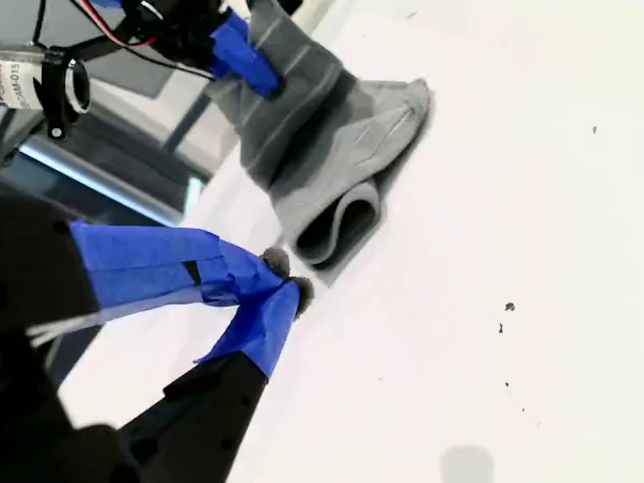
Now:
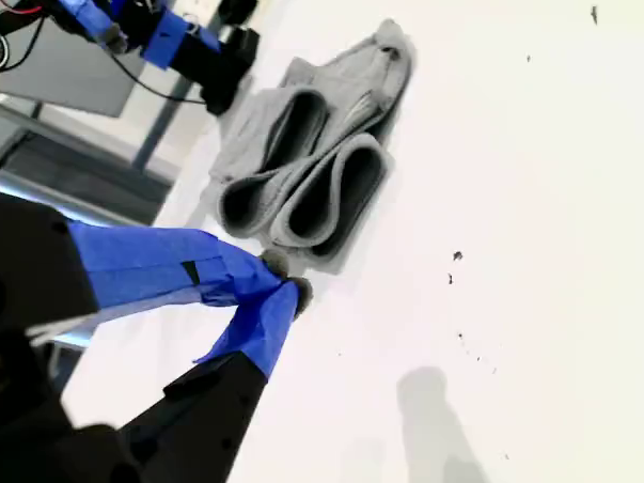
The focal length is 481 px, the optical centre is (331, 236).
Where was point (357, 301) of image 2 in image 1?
[402, 332]
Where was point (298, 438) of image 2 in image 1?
[332, 453]
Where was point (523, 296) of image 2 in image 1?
[574, 359]
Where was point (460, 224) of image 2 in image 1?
[515, 278]
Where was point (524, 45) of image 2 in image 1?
[596, 116]
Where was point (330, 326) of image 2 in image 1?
[372, 351]
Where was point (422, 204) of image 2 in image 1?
[477, 250]
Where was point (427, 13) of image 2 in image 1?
[497, 62]
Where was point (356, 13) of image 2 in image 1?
[420, 45]
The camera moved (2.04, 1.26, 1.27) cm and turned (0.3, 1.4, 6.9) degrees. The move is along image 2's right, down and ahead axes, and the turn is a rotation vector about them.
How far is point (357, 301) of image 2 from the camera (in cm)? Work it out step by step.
Same point in image 1: (402, 332)
Lens distortion: small
With the camera's turn undone = (402, 332) rotated by (-0.3, -1.4, -6.9) degrees = (401, 326)
Disparity in x = 401 - 357 = 44 px
Pixels from centre = 401 - 331 = 70 px
Depth = (focal length × move right - pixels from centre × move ahead) / disparity = (481 × 2.04 - 70 × 1.27) / 44 = (981.24 - 88.9) / 44 = 892.34 / 44 = 20.3 cm
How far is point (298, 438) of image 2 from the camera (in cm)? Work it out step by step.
Same point in image 1: (332, 453)
Lens distortion: small
With the camera's turn undone = (332, 453) rotated by (-0.3, -1.4, -6.9) degrees = (347, 455)
Disparity in x = 347 - 298 = 49 px
Pixels from centre = 347 - 331 = 16 px
Depth = (focal length × move right - pixels from centre × move ahead) / disparity = (481 × 2.04 - 16 × 1.27) / 49 = (981.24 - 20.32) / 49 = 960.92 / 49 = 19.6 cm
